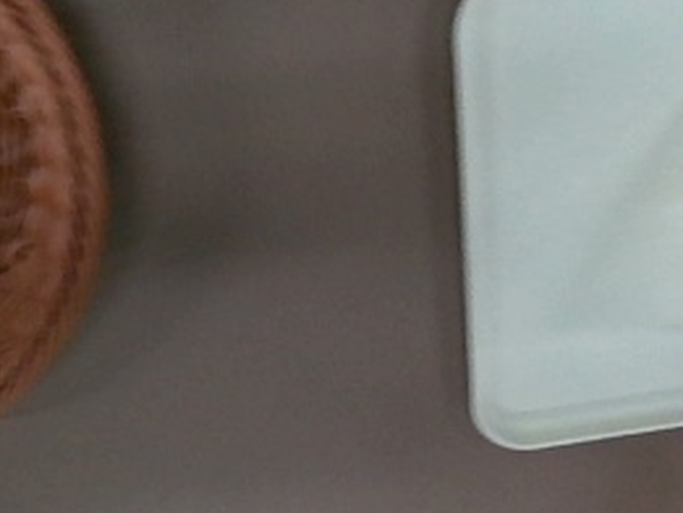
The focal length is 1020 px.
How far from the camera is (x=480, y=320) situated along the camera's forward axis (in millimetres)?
539

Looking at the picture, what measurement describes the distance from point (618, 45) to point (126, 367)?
29.3 centimetres

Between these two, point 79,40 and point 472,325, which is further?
point 472,325

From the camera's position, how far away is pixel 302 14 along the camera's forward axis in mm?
466

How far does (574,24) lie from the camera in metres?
0.48

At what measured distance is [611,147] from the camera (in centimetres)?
51.2

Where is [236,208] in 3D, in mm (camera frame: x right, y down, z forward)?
(-52, -24, 500)

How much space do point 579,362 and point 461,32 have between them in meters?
0.20

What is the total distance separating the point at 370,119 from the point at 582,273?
0.468 feet

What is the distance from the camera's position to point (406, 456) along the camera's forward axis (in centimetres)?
57.4

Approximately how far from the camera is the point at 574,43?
1.598ft

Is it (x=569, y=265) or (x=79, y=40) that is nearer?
(x=79, y=40)

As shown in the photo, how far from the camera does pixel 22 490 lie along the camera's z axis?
0.55m

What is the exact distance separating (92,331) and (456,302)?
0.19 metres

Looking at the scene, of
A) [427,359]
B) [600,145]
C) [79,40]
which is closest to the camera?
[79,40]

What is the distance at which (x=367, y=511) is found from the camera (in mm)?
586

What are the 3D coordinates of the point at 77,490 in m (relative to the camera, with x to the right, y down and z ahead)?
(-0.148, 0.131, 0.556)

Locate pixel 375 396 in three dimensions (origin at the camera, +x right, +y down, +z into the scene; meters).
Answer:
(0.018, 0.076, 0.555)

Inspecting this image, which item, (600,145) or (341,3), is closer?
(341,3)

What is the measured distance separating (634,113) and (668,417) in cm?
18.0

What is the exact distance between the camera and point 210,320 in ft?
1.72

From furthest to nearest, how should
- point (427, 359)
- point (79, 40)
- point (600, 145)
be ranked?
point (427, 359)
point (600, 145)
point (79, 40)

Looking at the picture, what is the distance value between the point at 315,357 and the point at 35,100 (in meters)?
0.20
